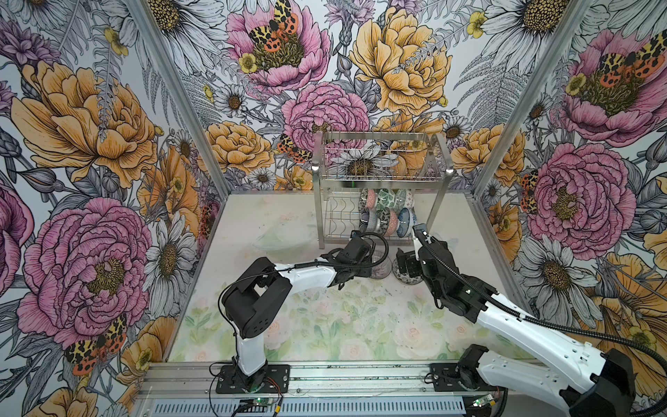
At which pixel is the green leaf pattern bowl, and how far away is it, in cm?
(385, 196), 112.8 cm
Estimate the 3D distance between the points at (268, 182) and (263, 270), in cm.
78.4
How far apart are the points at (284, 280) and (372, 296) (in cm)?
49.5
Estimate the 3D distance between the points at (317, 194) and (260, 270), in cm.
36.2
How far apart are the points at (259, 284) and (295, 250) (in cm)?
48.3
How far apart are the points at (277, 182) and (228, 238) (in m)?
0.334
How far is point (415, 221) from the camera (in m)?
0.974
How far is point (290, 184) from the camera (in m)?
1.237
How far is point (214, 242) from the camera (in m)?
1.050
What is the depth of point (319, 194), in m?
0.819
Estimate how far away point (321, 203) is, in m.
0.849
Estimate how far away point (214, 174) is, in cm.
115.2
